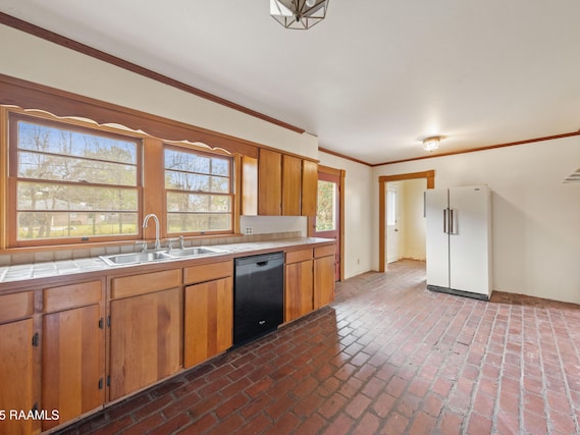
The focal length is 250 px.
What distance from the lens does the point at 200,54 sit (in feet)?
6.69

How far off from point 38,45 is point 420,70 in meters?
2.87

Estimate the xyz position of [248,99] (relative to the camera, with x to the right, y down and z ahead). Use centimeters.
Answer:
(-46, -130, 279)

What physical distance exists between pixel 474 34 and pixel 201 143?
2392mm

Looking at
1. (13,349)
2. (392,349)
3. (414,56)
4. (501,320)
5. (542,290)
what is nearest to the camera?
(13,349)

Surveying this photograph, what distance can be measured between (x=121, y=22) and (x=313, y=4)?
1379mm

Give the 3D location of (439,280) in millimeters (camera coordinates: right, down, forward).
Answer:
(2546, 1072, 4223)

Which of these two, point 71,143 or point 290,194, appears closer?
point 71,143

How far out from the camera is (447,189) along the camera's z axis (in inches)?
163

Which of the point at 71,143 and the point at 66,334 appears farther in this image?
the point at 71,143

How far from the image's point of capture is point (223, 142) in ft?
9.02

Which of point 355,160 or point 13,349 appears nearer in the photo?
point 13,349

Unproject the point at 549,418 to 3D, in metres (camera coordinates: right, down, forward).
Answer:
(1.73, 1.34, 1.64)

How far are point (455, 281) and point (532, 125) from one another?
2.47 m

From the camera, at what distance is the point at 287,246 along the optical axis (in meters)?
2.99

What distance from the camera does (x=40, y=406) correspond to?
151cm

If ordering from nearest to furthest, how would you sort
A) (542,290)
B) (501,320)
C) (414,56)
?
1. (414,56)
2. (501,320)
3. (542,290)

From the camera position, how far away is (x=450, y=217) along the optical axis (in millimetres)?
4081

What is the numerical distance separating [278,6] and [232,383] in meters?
2.53

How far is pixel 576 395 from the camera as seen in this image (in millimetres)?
1838

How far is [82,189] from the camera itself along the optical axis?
86.3 inches

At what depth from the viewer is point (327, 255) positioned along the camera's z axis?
3.55 m

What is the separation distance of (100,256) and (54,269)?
488mm
